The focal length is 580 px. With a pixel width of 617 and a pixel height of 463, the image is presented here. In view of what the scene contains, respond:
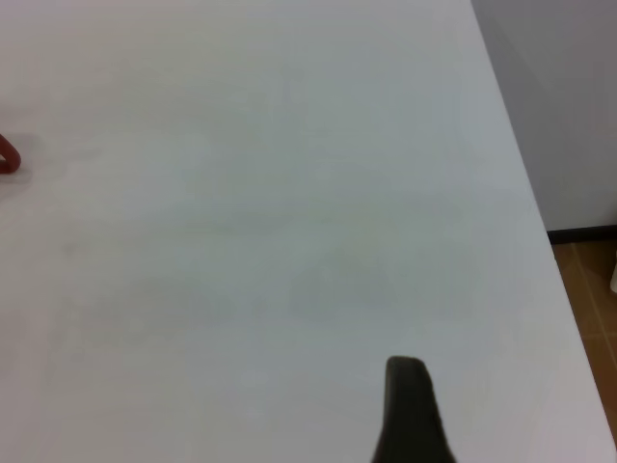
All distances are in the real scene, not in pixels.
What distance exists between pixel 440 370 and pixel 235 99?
31.2cm

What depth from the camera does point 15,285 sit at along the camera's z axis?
46.3 cm

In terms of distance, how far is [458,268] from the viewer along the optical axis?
48.2 centimetres

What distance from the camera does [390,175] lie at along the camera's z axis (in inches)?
20.75

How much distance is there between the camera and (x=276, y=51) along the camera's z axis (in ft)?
1.967

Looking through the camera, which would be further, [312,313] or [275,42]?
[275,42]

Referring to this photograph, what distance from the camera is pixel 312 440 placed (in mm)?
410

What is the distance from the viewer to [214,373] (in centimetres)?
43.2

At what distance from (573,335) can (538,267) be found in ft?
0.197

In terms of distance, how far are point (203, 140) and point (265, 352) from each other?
0.211m

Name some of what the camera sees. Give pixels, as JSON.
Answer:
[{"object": "cup handle", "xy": [7, 155]}]

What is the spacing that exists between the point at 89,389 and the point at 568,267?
1.528 meters

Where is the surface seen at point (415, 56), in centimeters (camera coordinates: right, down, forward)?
(11.5, -18.4, 60.2)

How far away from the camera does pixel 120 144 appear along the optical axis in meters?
0.534

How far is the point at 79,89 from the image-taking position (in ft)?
1.855

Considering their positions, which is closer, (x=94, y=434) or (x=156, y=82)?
(x=94, y=434)

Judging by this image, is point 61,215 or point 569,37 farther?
point 569,37

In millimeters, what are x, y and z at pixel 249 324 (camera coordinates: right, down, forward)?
(-42, 68, 452)
